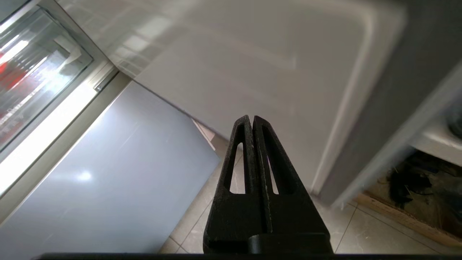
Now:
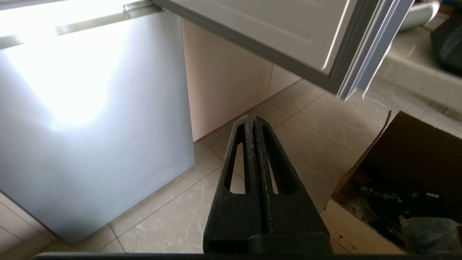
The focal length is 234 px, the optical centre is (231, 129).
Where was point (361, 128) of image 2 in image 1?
hidden
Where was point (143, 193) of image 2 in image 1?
[186, 205]
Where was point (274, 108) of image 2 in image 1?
hidden
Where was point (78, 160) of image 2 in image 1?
[125, 219]
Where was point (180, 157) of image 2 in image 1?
[206, 166]
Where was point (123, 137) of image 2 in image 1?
[152, 184]
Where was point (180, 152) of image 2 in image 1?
[204, 162]
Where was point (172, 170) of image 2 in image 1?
[203, 177]
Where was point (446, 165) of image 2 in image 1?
out of view
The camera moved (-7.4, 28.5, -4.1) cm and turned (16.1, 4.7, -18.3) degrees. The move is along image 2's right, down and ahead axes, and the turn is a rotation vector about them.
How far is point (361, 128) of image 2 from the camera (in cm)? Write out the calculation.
Match in image 1: hidden, so can't triangulate
Depth ≈ 145.0 cm
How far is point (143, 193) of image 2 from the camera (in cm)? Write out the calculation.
Match in image 1: (186, 205)
Lens distortion: small
With the camera's turn undone = (186, 205) rotated by (-16.1, -4.7, 18.3) degrees = (121, 264)
Shift in y = 264 - 193 = 71 px
Pixels from centre = 264 - 129 = 135 px
Depth = (focal length × move down - pixels from centre × move ahead) / shift = (234 × 28.5 - 135 × (-4.1)) / 71 = (6669 - (-553.5)) / 71 = 7222.5 / 71 = 101.7 cm
